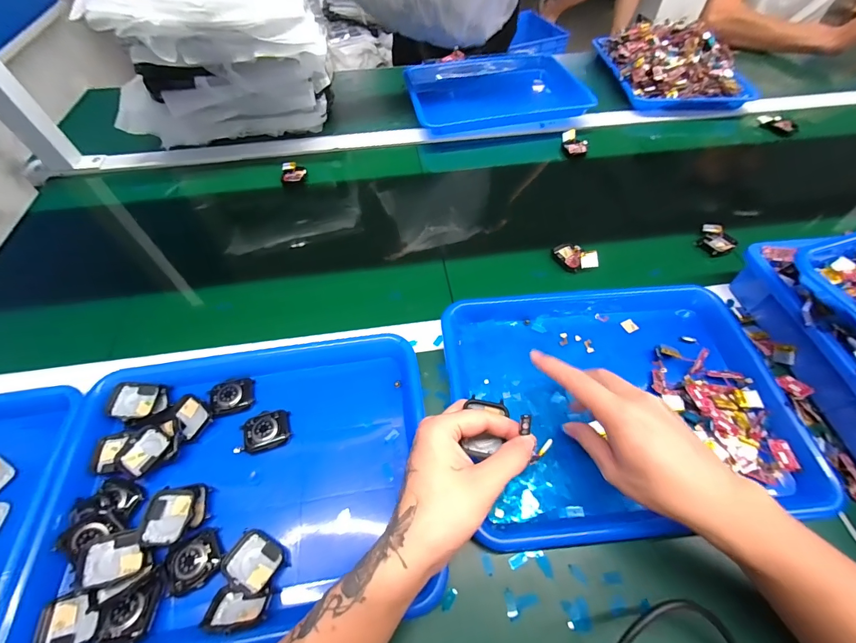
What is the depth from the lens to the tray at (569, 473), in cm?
38.2
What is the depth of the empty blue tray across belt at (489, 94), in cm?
75.7
